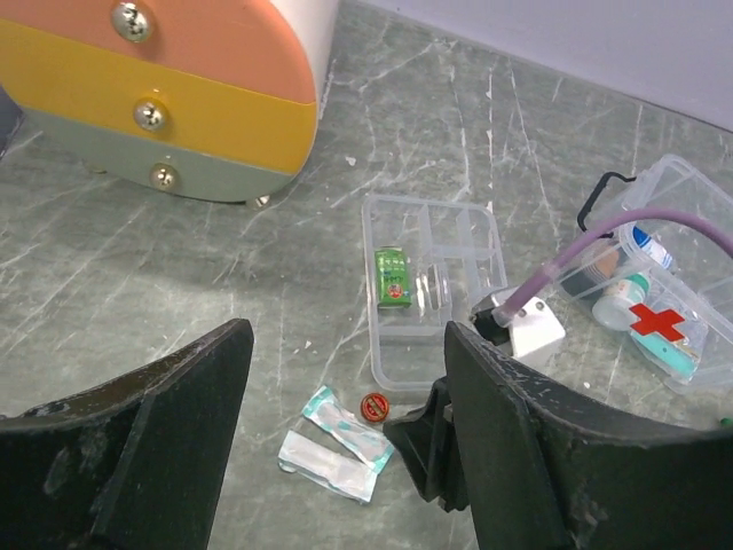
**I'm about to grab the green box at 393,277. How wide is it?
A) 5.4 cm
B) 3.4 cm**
B

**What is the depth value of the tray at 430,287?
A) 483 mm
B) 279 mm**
A

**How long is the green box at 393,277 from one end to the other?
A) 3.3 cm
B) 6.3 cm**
B

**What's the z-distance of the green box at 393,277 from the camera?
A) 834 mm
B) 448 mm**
B

